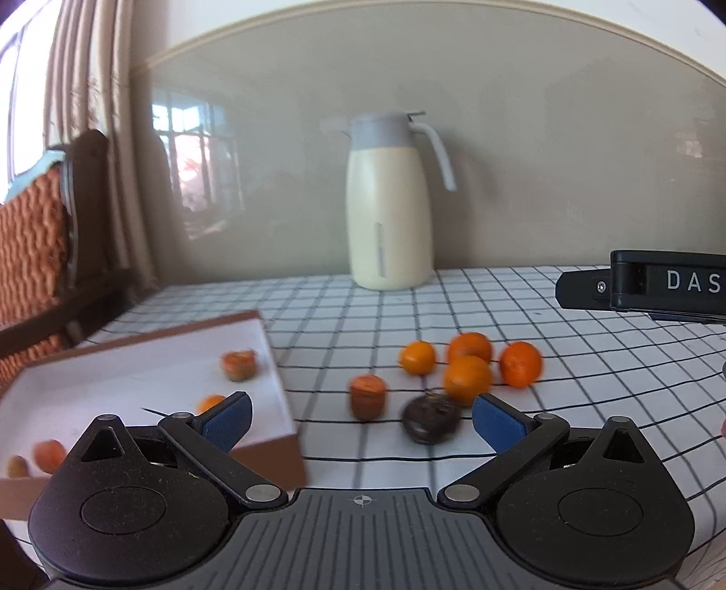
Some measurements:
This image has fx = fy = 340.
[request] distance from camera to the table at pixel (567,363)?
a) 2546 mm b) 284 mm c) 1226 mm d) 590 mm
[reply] b) 284 mm
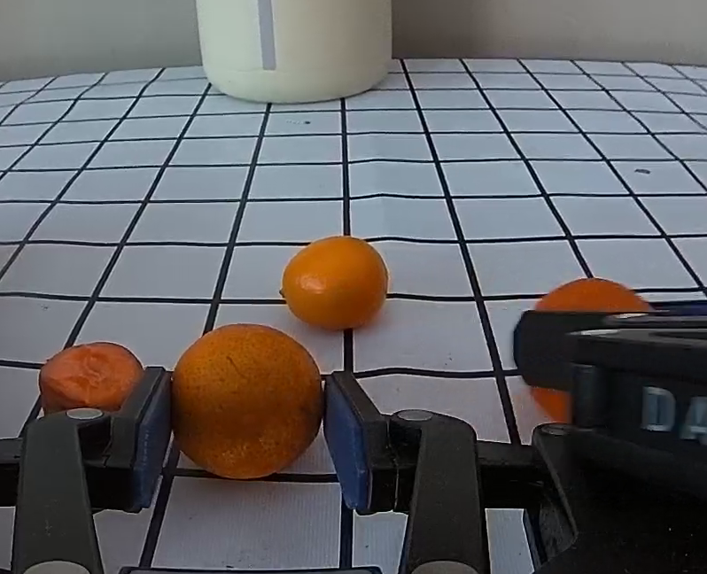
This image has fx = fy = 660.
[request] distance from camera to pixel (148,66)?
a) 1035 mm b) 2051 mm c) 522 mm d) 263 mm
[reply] c) 522 mm
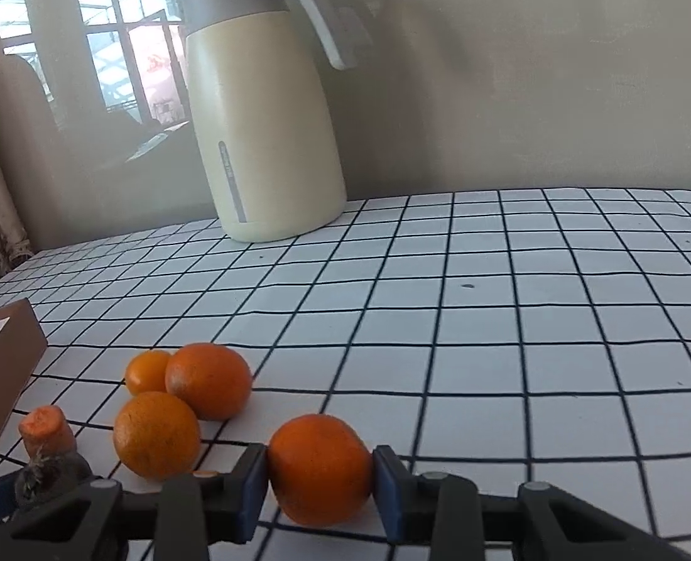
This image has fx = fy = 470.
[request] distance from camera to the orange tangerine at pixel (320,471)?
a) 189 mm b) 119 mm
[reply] b) 119 mm
